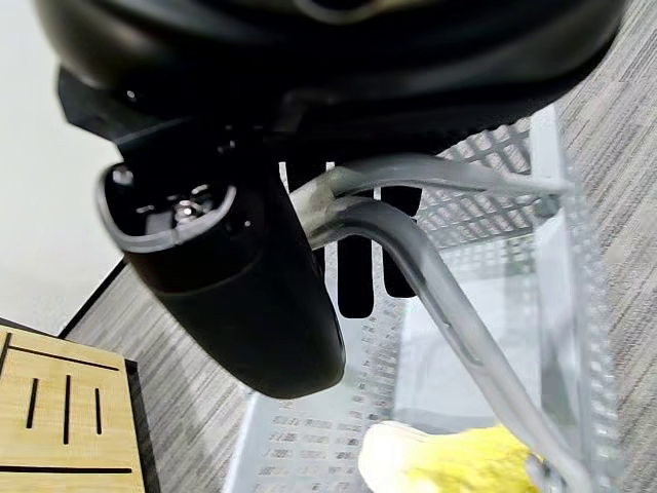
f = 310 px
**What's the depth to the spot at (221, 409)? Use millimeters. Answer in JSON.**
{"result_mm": 956}

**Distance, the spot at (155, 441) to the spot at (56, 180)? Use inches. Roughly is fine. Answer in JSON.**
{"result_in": 54}

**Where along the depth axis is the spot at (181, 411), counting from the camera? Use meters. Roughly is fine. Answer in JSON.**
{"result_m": 1.05}

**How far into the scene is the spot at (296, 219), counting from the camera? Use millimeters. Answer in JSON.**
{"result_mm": 65}

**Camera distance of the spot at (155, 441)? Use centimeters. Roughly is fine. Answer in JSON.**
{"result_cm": 105}

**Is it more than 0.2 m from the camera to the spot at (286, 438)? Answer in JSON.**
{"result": true}

